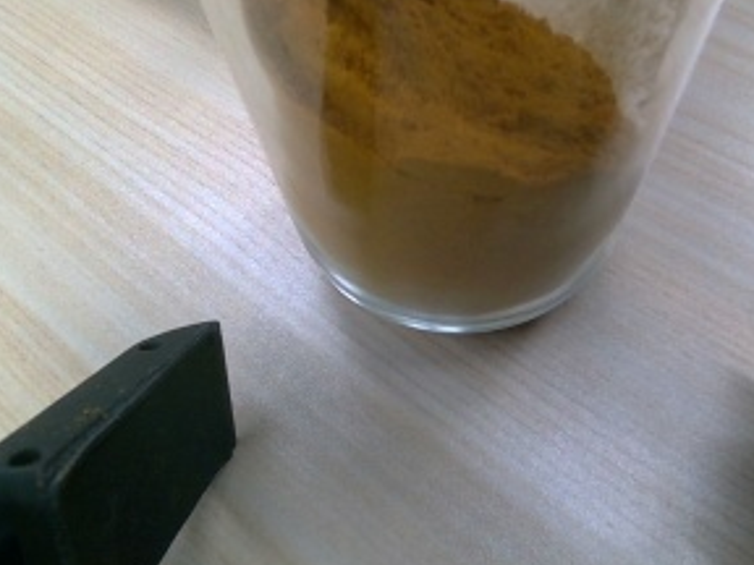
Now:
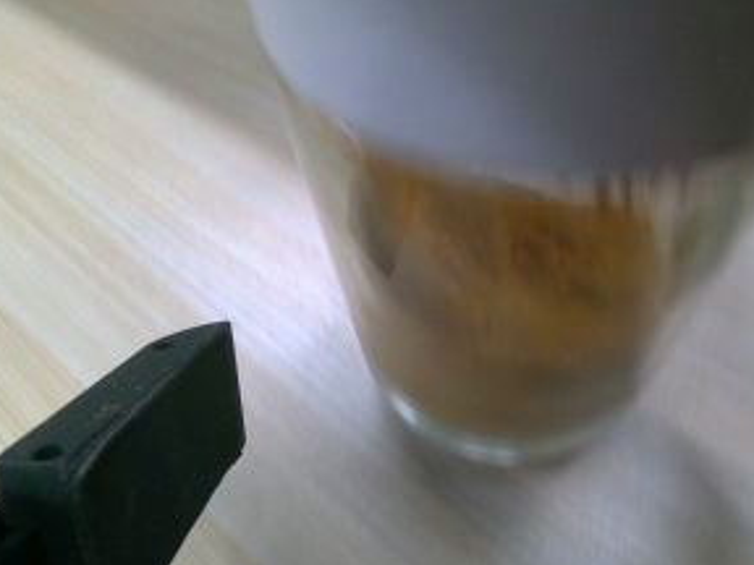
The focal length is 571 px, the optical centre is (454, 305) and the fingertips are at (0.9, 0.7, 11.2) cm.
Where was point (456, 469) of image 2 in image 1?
[399, 349]
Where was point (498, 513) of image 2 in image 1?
[446, 396]
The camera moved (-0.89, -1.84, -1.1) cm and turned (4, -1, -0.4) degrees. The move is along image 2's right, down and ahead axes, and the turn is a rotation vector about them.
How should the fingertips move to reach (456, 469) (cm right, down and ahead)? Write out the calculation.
Match in image 1: (399, 349)
Lens distortion: small
Without the rotation = (399, 349) rotated by (-4, 1, 0.4) degrees = (408, 389)
Parallax in y = 389 - 469 = -80 px
Pixels from centre = 389 - 305 = 84 px
Depth = (focal length * move down - pixels from centre * move ahead) / parallax = (571 * (-1.84) - 84 * (-1.1)) / (-80) = (-1050.64 - (-92.4)) / (-80) = -958.24 / (-80) = 12.0 cm
Right of the camera = (x - centre x) * depth / focal length = (456 - 454) * 12.0 / 571 = 0.0 cm
Down from the camera = (y - centre y) * depth / focal length = (469 - 305) * 12.0 / 571 = 3.4 cm
Offset = (right, down, depth) - fingertips = (0.0, 3.4, 12.0) - (0.9, 0.7, 11.2) = (-0.9, 2.7, 0.8) cm
Would the fingertips close on that exact spot? no
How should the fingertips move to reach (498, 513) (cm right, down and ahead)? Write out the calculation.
Match in image 1: (446, 396)
Lens distortion: small
Without the rotation = (446, 396) rotated by (-4, 1, 0.4) degrees = (455, 437)
Parallax in y = 437 - 513 = -76 px
Pixels from centre = 437 - 305 = 132 px
Depth = (focal length * move down - pixels from centre * move ahead) / parallax = (571 * (-1.84) - 132 * (-1.1)) / (-76) = (-1050.64 - (-145.2)) / (-76) = -905.44 / (-76) = 11.9 cm
Right of the camera = (x - centre x) * depth / focal length = (498 - 454) * 11.9 / 571 = 0.9 cm
Down from the camera = (y - centre y) * depth / focal length = (513 - 305) * 11.9 / 571 = 4.3 cm
Offset = (right, down, depth) - fingertips = (0.9, 4.3, 11.9) - (0.9, 0.7, 11.2) = (0.0, 3.6, 0.7) cm
Would the fingertips close on that exact spot? no
